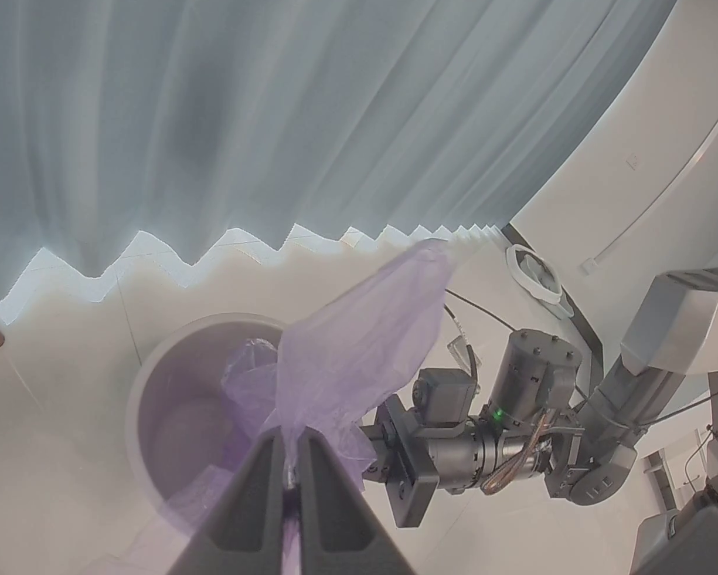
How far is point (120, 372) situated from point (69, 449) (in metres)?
0.14

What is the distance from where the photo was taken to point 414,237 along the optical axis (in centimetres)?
122.1

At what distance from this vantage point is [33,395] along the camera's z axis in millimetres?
264

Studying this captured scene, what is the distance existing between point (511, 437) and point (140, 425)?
0.966 ft

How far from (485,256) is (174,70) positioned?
1.53 meters

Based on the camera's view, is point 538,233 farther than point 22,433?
Yes

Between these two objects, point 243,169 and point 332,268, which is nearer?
point 243,169

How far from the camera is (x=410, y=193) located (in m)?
0.87

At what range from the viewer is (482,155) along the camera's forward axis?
951mm

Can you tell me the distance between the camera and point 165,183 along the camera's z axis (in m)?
0.43

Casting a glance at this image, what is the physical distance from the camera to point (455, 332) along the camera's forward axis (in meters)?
0.98

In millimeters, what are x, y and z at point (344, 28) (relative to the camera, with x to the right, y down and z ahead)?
(-1, -412, 395)

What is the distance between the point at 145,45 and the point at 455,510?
3.141 feet

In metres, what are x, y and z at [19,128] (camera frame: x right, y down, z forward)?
(-0.416, -0.207, 0.198)

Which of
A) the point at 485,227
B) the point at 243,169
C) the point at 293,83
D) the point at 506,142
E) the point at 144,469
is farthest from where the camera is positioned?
the point at 485,227

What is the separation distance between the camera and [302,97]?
470mm

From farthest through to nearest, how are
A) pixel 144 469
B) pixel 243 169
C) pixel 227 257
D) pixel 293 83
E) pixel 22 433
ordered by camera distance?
pixel 227 257 → pixel 243 169 → pixel 293 83 → pixel 22 433 → pixel 144 469

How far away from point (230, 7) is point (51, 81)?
0.24 metres

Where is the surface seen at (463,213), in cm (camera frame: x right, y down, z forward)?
(44.7, -30.5, 127.0)

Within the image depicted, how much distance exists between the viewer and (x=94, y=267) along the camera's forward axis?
1.235 ft

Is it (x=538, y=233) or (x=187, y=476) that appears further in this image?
(x=538, y=233)

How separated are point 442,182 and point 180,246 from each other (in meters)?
0.80

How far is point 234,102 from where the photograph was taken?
0.33 meters
